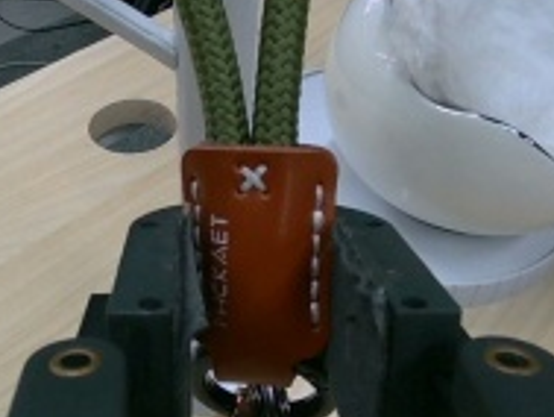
Relative to the camera, the surface at (142, 368) sits at a depth of 0.071 m.
Of the surface at (400, 312) and the surface at (233, 303), the shallower in depth is the surface at (400, 312).
Between the surface at (48, 262) and the surface at (7, 54), the one more in the foreground is the surface at (48, 262).
The surface at (71, 262) sits 0.279 m from the camera.
